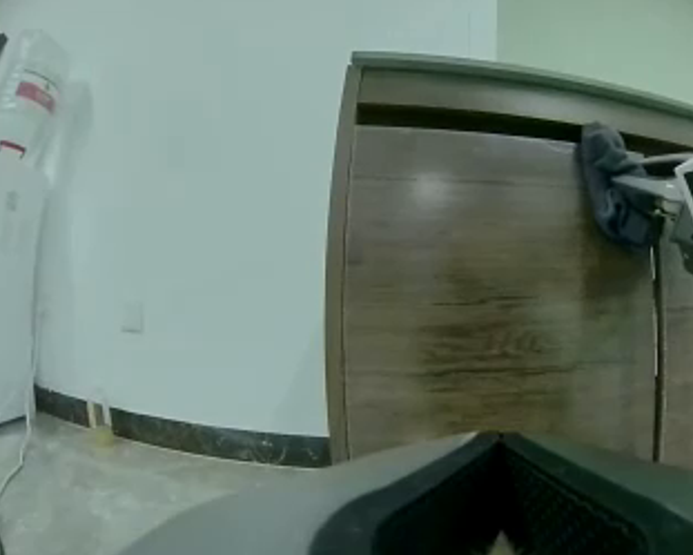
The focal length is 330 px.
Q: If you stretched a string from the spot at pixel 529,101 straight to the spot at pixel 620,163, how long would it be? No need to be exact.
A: 5 in.
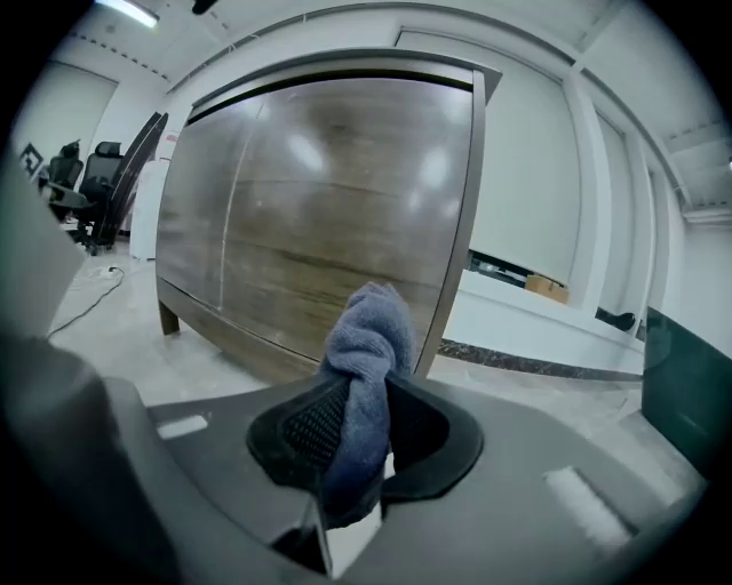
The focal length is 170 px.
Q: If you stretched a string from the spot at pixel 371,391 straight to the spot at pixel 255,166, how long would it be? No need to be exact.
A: 14 in.
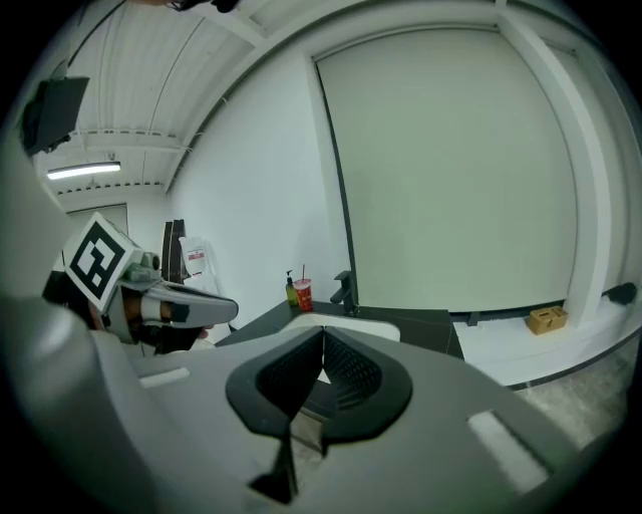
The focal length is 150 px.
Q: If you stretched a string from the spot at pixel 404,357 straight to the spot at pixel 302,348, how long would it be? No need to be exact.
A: 2 in.
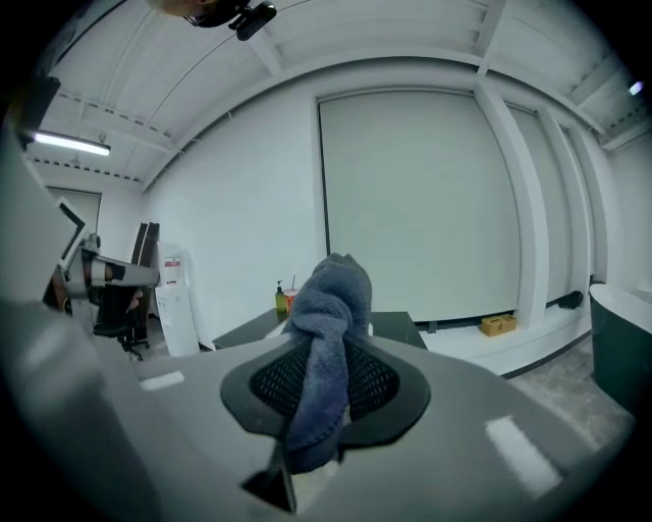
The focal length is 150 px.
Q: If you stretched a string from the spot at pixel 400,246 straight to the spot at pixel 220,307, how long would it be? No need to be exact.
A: 62 in.
